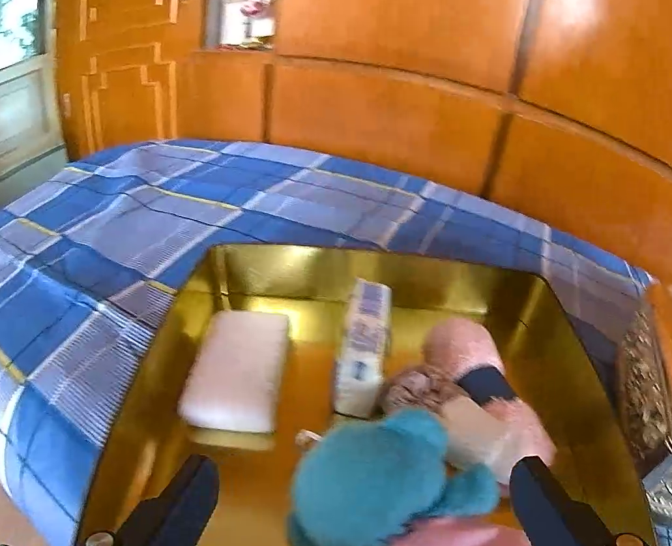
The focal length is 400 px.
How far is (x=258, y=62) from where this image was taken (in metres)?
0.625

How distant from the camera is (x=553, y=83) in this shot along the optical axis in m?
0.440

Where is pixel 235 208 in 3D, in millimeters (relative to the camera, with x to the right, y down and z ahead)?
(-120, -80, 471)

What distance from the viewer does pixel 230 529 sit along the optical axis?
176mm

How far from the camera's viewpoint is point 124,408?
0.589 feet

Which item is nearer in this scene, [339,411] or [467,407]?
[467,407]

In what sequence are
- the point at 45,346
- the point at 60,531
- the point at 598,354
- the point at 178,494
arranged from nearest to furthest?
the point at 178,494 < the point at 60,531 < the point at 45,346 < the point at 598,354

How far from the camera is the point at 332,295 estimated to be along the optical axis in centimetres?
32.9

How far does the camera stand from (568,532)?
0.061 metres

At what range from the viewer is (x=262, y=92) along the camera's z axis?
0.653 m

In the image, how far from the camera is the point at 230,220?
44.6 centimetres

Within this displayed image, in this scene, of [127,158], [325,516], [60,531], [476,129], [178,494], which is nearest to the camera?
[178,494]

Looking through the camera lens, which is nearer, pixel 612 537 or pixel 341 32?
pixel 612 537

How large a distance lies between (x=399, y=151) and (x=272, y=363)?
45.3 cm

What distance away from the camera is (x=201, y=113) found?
73.3 centimetres

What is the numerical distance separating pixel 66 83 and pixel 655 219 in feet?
6.647

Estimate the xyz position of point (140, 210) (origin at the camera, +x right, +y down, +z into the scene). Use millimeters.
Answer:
(-246, -88, 463)

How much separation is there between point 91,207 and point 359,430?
497 mm

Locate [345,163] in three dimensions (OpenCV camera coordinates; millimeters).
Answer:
(13, -171, 607)

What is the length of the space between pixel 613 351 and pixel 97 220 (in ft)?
1.955

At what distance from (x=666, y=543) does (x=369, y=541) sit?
0.218 metres

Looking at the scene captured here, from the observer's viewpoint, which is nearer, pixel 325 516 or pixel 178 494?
pixel 178 494

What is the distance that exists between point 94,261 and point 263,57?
452 millimetres
